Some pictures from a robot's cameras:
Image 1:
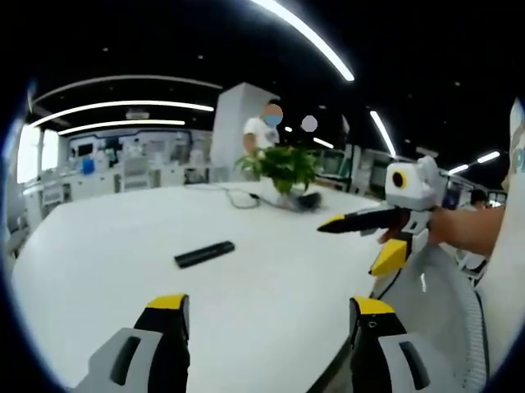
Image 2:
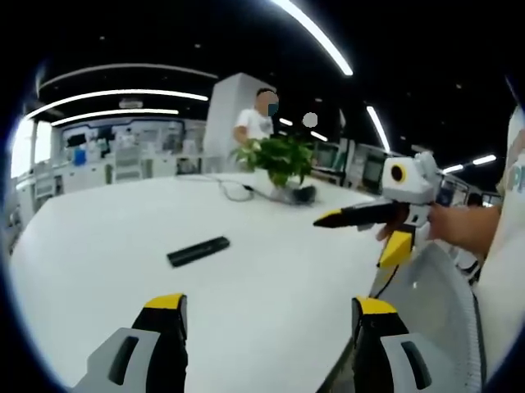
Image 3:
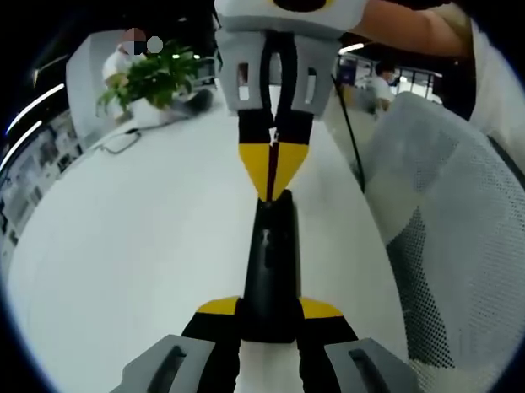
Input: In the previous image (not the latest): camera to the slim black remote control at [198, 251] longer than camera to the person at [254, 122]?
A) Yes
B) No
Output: B)
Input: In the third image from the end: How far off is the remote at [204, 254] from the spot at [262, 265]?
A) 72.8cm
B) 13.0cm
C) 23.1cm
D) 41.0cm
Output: B)
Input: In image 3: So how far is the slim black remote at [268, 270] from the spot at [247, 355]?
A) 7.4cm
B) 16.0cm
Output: A)
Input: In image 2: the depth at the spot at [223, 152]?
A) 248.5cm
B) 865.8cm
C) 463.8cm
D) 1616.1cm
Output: A)
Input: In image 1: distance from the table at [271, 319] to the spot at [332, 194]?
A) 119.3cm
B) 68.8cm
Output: A)
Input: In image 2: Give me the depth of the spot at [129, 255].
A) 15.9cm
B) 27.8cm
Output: B)
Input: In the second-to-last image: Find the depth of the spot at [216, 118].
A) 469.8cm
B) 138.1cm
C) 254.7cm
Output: C)
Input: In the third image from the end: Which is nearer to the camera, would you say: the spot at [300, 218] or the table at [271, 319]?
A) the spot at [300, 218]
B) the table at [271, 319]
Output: B)
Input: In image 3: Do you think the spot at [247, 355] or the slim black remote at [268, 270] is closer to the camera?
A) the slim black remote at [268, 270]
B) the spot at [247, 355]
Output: B)
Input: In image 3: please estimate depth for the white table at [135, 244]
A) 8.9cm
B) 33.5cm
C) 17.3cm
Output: C)
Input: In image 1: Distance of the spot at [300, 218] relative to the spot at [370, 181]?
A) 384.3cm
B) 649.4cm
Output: A)
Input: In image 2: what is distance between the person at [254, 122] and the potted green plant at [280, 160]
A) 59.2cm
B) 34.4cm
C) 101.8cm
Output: C)
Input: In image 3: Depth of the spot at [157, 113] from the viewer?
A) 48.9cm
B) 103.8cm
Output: A)
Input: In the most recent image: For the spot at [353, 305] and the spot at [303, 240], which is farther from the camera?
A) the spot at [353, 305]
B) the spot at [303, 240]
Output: B)
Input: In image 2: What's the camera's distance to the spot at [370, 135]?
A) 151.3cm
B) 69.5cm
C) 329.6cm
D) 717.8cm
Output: C)
